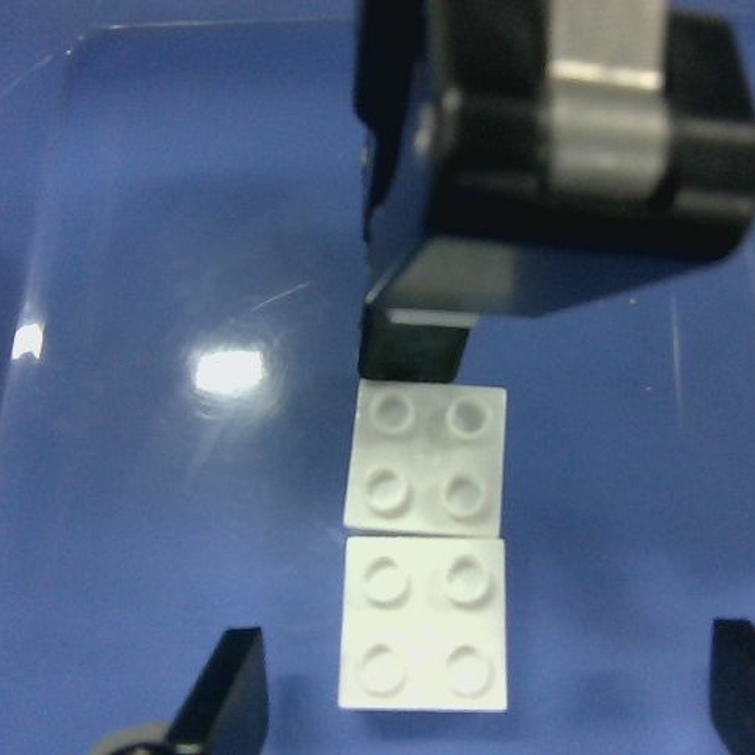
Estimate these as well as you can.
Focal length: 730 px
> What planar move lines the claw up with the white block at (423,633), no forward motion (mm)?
13 mm to the left / 10 mm up
